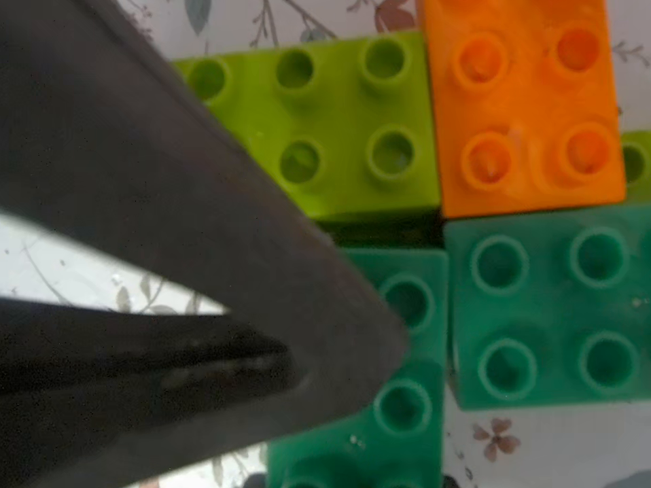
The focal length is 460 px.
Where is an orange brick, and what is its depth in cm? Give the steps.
Position in the image: (513, 5)
Edges: (427, 35), (605, 16)
Size in pixels = √((605 − 427)² + (35 − 16)²) = 179 px
Real size ≈ 3.4 cm
Depth = focal length × real size / size in pixels = 460 × 3.4 / 179 = 8.7 cm
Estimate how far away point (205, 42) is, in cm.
12.5
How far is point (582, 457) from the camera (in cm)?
11.6
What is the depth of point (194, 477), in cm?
12.3
